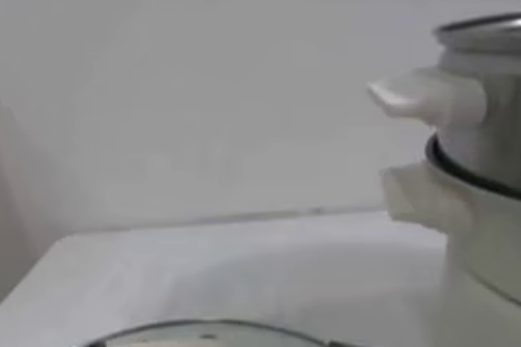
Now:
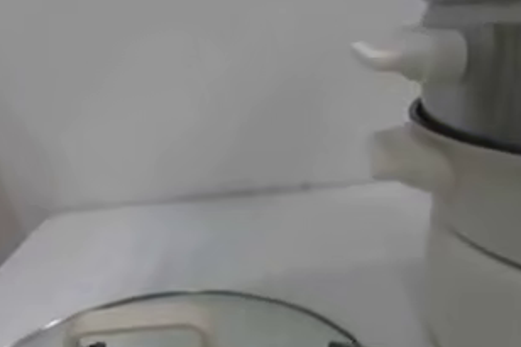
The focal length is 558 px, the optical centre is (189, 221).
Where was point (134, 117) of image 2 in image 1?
[147, 142]
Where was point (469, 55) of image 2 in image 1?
[488, 105]
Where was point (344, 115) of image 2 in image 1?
[355, 143]
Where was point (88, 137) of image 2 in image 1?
[102, 161]
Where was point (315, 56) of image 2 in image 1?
[327, 84]
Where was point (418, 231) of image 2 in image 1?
[430, 260]
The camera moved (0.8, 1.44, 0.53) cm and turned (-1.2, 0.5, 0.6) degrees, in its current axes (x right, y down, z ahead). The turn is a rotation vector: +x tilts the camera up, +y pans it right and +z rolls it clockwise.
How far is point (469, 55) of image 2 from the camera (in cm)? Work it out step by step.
In image 1: (488, 105)
Lens distortion: small
With the camera's turn undone = (488, 105) rotated by (1.2, -0.5, -0.6) degrees = (482, 90)
Parallax in y = 90 − 55 = 35 px
Pixels from centre = 90 − 221 = -131 px
Depth = (focal length × move down − pixels from centre × move ahead) ÷ parallax = (558 × 1.44 − (-131) × 0.53) ÷ 35 = (803.52 − (-69.43)) ÷ 35 = 872.95 ÷ 35 = 24.9 cm
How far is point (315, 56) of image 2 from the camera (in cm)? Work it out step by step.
In image 1: (327, 84)
Lens distortion: small
With the camera's turn undone = (327, 84) rotated by (1.2, -0.5, -0.6) degrees = (321, 70)
Parallax in y = 70 − 56 = 14 px
Pixels from centre = 70 − 221 = -151 px
Depth = (focal length × move down − pixels from centre × move ahead) ÷ parallax = (558 × 1.44 − (-151) × 0.53) ÷ 14 = (803.52 − (-80.03)) ÷ 14 = 883.55 ÷ 14 = 63.1 cm
